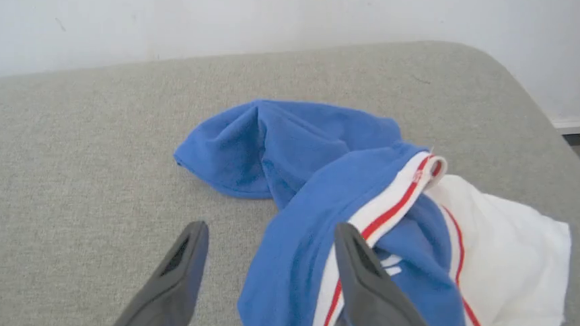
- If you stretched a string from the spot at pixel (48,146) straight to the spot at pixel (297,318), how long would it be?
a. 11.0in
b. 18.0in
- a.
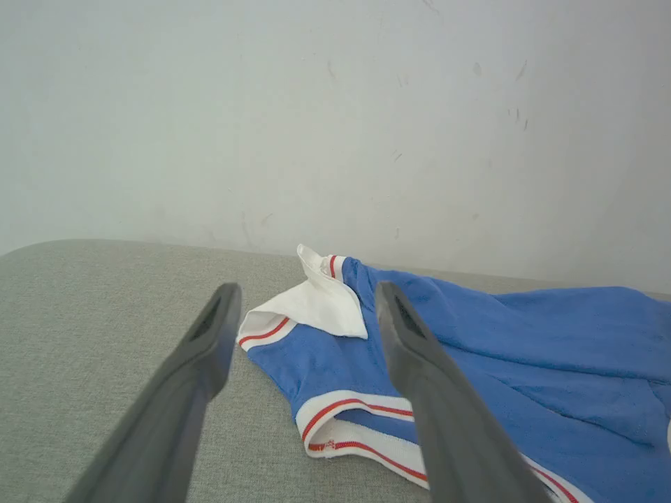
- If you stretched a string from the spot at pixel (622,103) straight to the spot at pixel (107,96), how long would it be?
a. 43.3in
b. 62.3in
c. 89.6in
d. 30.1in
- d.
